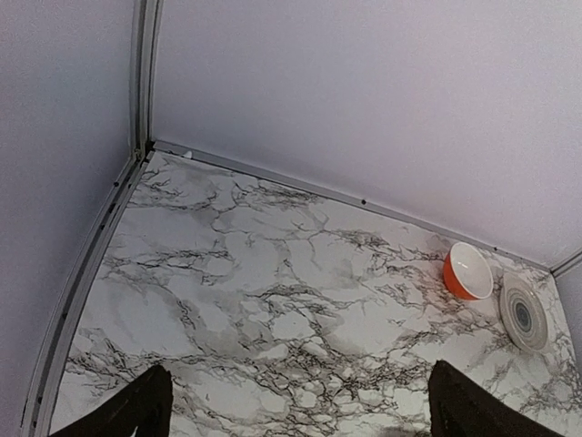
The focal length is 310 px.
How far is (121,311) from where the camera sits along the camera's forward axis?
0.321m

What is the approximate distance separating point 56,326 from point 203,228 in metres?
0.251

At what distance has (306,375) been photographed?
0.356 meters

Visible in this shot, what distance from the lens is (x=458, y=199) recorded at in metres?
0.578

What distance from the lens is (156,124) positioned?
484 mm

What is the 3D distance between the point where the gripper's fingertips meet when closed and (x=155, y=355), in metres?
0.288

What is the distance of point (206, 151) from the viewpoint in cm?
52.9

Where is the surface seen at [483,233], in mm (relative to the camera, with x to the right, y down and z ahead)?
(454, 21, 655)

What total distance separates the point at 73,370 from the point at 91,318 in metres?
0.069

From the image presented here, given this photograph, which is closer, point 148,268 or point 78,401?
point 78,401

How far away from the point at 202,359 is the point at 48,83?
34.1 centimetres

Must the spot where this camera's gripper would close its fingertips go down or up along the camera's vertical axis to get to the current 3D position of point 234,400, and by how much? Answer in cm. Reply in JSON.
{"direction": "down", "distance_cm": 14.8}

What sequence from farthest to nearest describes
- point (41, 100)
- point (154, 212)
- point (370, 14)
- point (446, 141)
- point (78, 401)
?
point (446, 141) → point (154, 212) → point (370, 14) → point (78, 401) → point (41, 100)

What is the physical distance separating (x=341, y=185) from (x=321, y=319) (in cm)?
26.8

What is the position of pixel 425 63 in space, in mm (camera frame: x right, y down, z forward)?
(185, -232, 375)

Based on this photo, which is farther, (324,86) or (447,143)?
(447,143)

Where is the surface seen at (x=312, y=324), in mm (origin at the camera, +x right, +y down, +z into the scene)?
(21, 134, 401)

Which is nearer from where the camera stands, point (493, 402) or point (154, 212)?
point (493, 402)

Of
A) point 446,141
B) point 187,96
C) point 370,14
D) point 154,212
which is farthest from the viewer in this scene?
point 446,141

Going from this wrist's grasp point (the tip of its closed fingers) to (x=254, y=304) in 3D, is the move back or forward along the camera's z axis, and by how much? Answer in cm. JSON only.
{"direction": "forward", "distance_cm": 29.6}

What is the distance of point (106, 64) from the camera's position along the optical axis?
0.996ft

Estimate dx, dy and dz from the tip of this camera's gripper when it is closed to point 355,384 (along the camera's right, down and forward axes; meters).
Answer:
(0.077, 0.159, 0.275)

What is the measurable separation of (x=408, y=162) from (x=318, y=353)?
358 mm

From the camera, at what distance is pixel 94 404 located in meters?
0.248

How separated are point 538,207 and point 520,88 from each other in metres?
0.335

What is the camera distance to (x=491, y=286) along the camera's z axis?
49.1 cm

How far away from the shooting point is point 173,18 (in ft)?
1.117
